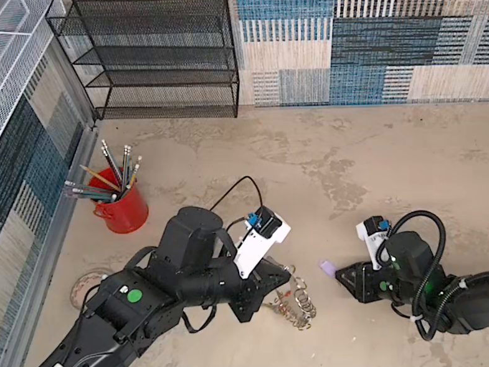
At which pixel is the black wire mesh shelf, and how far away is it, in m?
(164, 47), 1.115 m
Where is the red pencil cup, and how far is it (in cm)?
(121, 203), 92.4 cm
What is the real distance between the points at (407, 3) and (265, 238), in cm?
67.5
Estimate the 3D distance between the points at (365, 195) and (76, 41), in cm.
75.5
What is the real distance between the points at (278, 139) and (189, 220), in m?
0.62
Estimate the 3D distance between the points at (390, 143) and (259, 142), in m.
0.32
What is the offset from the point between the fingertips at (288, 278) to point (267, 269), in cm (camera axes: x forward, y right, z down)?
-6.1, -2.8, -2.8
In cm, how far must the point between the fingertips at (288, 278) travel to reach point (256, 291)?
11.0
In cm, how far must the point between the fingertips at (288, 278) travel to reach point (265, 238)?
12.1
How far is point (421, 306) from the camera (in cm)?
71.5
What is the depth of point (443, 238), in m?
0.76
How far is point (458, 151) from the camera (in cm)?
114.5
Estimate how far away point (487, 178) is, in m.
1.10
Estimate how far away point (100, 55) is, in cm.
109.1
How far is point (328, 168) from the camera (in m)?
1.11
